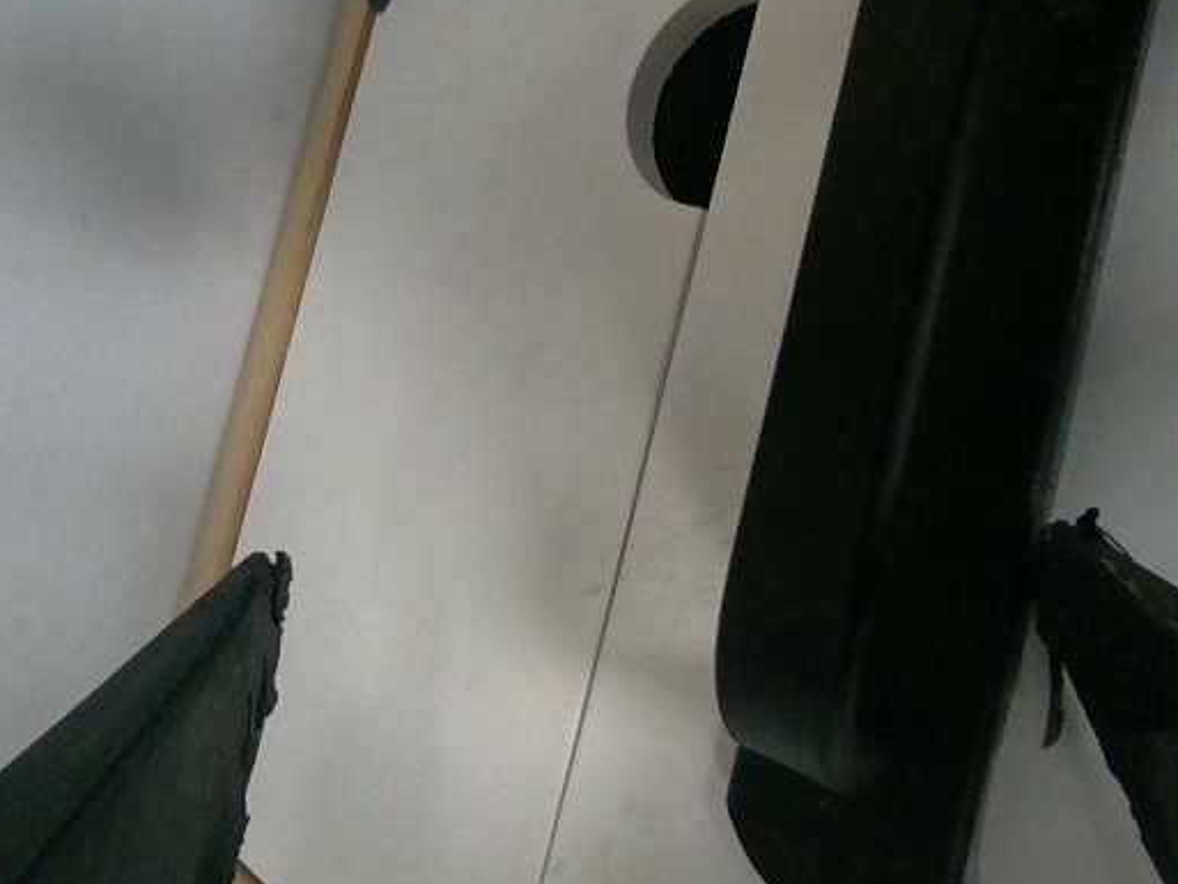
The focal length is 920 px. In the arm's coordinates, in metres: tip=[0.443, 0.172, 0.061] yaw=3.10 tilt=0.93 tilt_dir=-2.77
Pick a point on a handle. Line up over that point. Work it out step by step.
Handle: pixel (866, 552)
Where the gripper would land: (616, 558)
Error right in the picture ≈ 0.005 m
Error up in the picture ≈ 0.006 m
Picture right, in the arm's axes = (cos(yaw), sin(yaw)) = (cos(3.10), sin(3.10)) = (-0.999, 0.042)
Picture up, in the arm's axes = (-sin(yaw), cos(yaw)) = (-0.042, -0.999)
Move = error right × picture right + error up × picture up = 0.005 × (-0.999, 0.042) + 0.006 × (-0.042, -0.999) = (-0.005, -0.006) m
Target = tip + move = (0.443, 0.172) + (-0.005, -0.006) = (0.438, 0.166) m
Length of the move = √((-0.005)² + (-0.006)²) = 0.008 m
Lined up already (within 0.02 m)? 0.008 < 0.02, so yes
